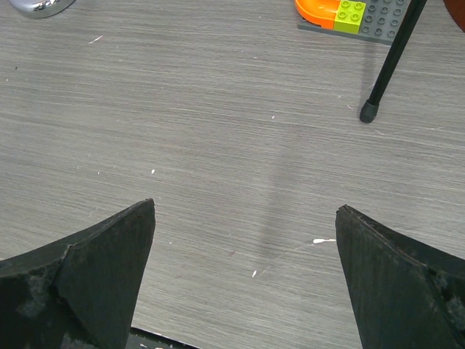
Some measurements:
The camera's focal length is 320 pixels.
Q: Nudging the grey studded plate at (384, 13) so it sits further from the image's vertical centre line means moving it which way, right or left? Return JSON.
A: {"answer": "right"}
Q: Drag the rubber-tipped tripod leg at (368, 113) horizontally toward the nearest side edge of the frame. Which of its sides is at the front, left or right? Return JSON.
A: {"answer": "right"}
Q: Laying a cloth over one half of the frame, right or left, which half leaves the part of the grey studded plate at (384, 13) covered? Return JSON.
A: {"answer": "right"}
